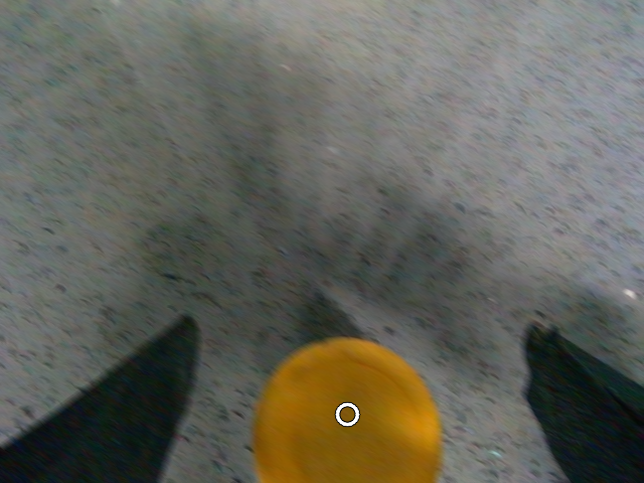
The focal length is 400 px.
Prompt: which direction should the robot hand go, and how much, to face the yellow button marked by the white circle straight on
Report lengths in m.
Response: Left: 0.004 m; down: 0.002 m.

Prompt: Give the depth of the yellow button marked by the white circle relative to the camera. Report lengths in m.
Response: Around 0.082 m.

